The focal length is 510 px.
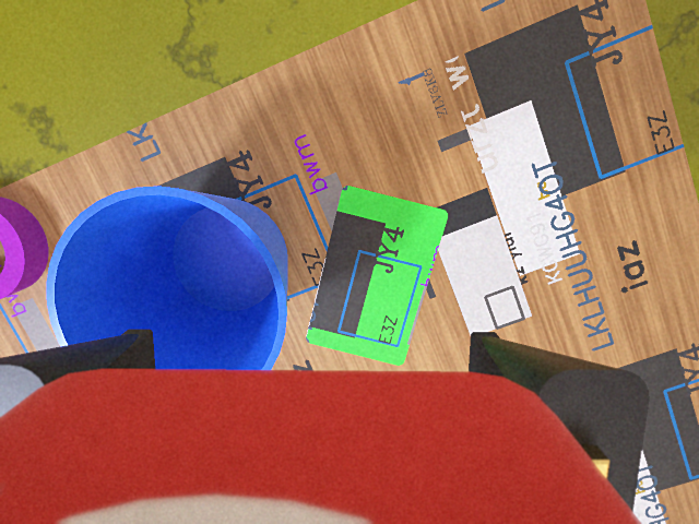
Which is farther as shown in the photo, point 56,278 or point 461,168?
point 461,168

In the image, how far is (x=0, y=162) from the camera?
257 millimetres

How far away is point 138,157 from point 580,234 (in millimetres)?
222

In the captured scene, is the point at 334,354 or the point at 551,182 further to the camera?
the point at 334,354

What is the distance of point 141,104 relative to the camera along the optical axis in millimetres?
247

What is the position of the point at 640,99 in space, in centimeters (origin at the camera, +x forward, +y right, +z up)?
(23.6, 13.5, 7.5)

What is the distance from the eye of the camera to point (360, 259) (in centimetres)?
25.9

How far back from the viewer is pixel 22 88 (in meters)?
0.248

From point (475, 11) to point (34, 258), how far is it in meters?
0.244

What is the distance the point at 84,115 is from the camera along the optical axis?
25.0 cm

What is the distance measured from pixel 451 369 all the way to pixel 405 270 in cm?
6.0

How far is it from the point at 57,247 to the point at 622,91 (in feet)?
0.810

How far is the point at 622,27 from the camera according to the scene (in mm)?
229

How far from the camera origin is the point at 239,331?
24.2 centimetres

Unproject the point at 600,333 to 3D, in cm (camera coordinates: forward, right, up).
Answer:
(26.3, 12.9, -3.7)

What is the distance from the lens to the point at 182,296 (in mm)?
259

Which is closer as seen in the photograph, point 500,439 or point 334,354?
point 500,439
